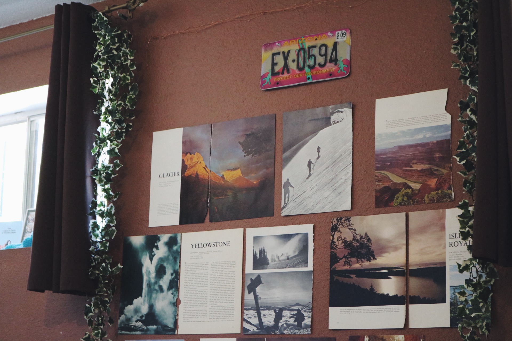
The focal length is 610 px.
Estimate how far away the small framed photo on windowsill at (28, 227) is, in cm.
346.3
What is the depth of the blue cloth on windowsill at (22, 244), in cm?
341.2
